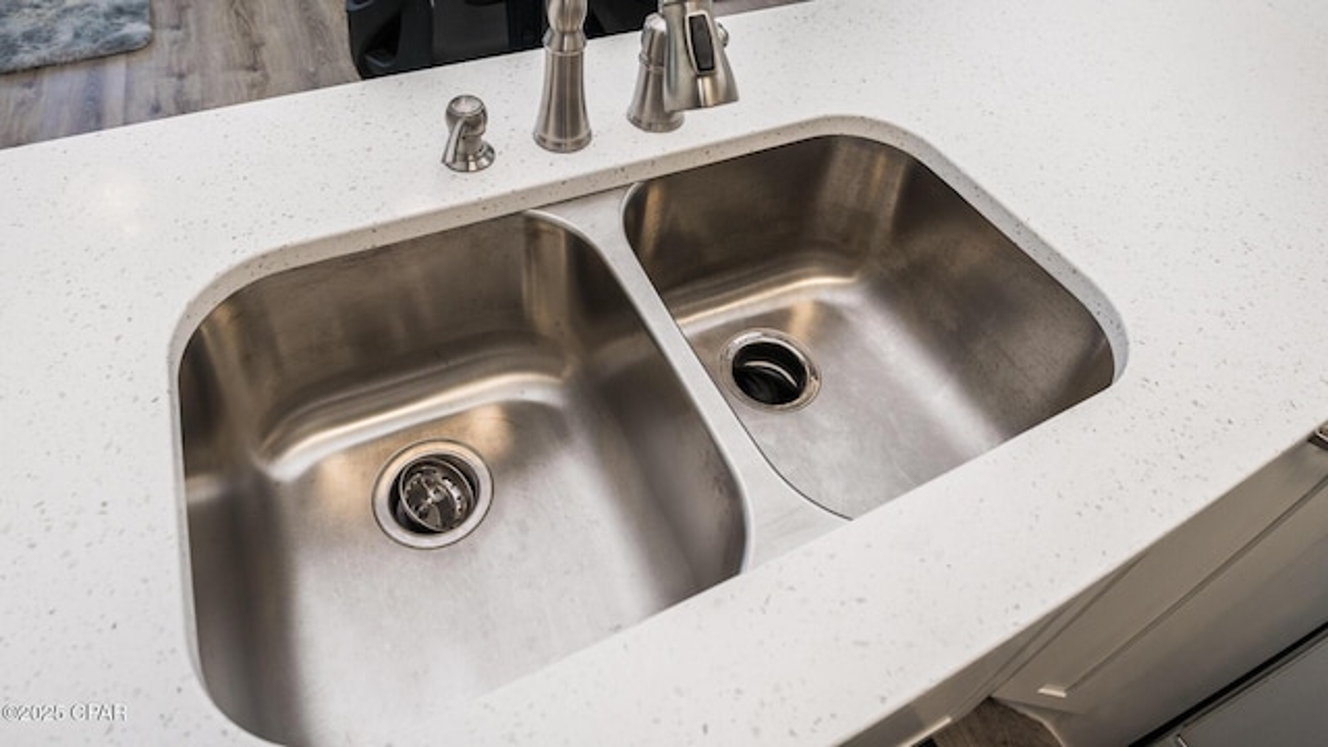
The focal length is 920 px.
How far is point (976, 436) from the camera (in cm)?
80.9
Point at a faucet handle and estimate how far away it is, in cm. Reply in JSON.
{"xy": [652, 81], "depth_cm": 75.7}
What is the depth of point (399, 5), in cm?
79.4
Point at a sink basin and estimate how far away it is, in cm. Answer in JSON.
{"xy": [862, 316], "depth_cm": 90.4}
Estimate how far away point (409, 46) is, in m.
0.821
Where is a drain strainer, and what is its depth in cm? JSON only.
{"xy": [432, 494], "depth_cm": 77.0}
